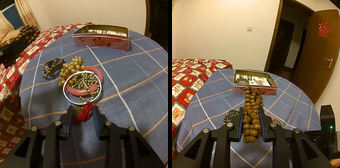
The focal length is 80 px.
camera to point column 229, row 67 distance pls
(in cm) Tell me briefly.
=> About 65.3 centimetres.
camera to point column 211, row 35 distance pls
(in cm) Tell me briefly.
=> About 120.0 centimetres.
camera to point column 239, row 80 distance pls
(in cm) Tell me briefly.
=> About 40.9 centimetres.
